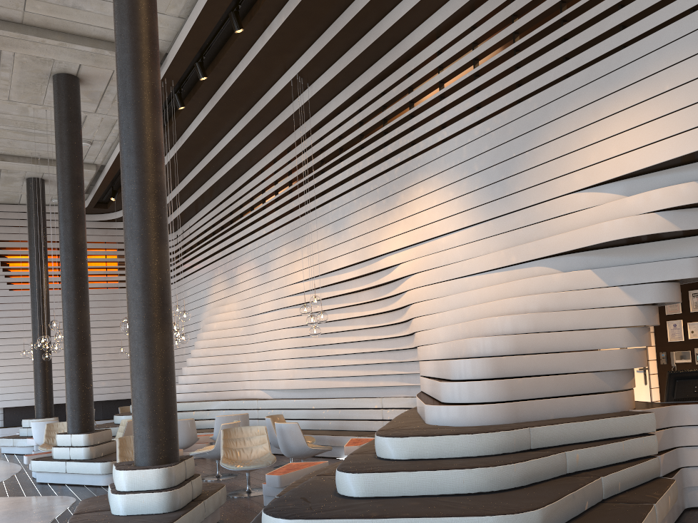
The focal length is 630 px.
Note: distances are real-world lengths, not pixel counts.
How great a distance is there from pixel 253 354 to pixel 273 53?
5657 millimetres

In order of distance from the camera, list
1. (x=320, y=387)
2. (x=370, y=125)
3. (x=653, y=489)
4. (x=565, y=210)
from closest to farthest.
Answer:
(x=653, y=489), (x=565, y=210), (x=370, y=125), (x=320, y=387)

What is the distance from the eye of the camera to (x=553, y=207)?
6.01m

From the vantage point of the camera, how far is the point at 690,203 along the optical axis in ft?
16.3

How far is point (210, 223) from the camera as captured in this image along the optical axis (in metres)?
14.8

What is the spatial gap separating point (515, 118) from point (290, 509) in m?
4.46

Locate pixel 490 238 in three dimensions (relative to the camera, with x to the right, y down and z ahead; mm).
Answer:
(1491, -234, 6699)

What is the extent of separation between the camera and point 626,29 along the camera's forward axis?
546 cm

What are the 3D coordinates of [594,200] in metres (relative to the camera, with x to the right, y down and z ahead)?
(2.17, -0.53, 5.65)

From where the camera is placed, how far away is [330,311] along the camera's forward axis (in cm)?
999

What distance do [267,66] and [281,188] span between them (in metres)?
2.60

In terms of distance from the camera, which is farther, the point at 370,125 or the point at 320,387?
the point at 320,387

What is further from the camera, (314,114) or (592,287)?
(314,114)

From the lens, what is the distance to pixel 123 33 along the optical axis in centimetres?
569

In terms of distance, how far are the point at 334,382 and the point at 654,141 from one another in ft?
21.0

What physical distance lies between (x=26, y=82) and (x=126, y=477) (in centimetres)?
732

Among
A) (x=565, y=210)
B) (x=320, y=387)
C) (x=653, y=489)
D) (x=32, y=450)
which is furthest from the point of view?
(x=32, y=450)

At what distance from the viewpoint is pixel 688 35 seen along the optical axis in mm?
4990

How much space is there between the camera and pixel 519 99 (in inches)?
255

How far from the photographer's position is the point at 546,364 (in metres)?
5.14

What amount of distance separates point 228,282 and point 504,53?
8251mm

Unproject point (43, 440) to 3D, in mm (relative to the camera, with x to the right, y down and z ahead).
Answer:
(-5723, 3338, 11448)

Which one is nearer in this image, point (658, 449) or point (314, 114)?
point (658, 449)
